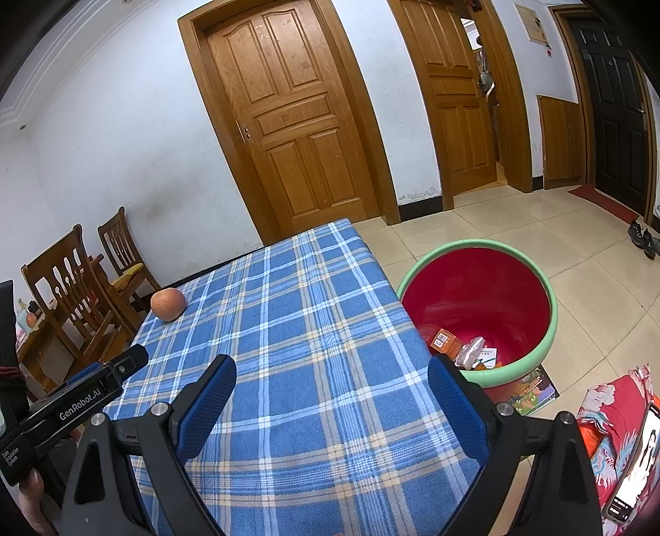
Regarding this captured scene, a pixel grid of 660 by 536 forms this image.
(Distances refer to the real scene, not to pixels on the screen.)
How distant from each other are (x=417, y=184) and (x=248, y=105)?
1.308m

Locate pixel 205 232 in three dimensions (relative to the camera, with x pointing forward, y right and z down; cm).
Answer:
(164.0, -90.4, -39.4)

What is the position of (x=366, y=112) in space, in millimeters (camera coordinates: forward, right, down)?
(1274, 216, -1066)

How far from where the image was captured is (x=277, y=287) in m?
0.418

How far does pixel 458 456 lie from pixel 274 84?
196.1 centimetres

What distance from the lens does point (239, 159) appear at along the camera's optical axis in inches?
54.76

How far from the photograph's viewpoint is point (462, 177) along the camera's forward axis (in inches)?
71.17

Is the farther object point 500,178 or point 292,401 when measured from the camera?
point 500,178

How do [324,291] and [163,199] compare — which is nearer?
[324,291]

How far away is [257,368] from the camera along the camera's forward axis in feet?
0.937

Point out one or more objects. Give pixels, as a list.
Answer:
- red bin (549, 326)

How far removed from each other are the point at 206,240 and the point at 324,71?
1.470 m

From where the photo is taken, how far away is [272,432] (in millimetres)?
212

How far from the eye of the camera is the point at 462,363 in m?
0.436

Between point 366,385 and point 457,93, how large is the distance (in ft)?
7.377

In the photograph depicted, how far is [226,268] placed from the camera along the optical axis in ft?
1.830

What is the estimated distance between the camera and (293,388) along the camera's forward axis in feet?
0.821

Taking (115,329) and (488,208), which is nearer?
(115,329)
